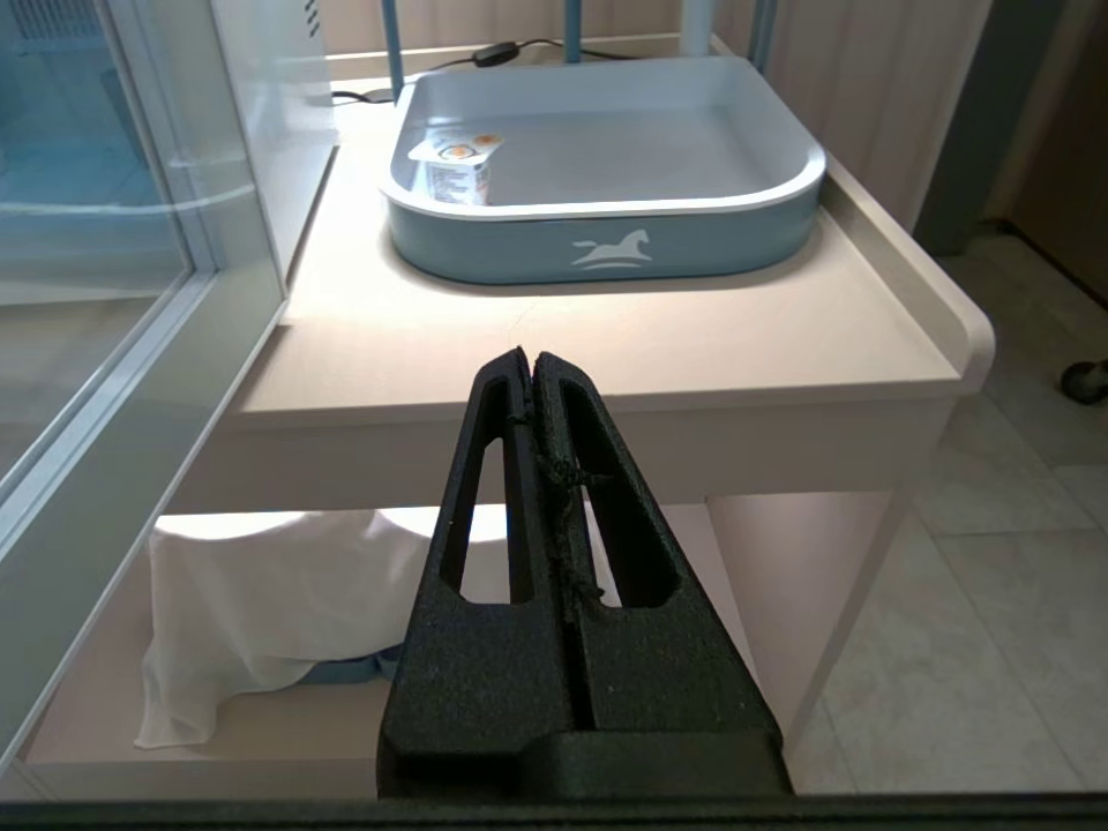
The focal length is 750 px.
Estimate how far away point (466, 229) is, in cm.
53.4
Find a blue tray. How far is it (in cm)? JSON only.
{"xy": [605, 236], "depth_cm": 52.7}
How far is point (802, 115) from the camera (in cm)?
103.9
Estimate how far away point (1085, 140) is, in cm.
198.9
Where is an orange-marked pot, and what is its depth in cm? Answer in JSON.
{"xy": [457, 167], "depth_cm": 57.8}
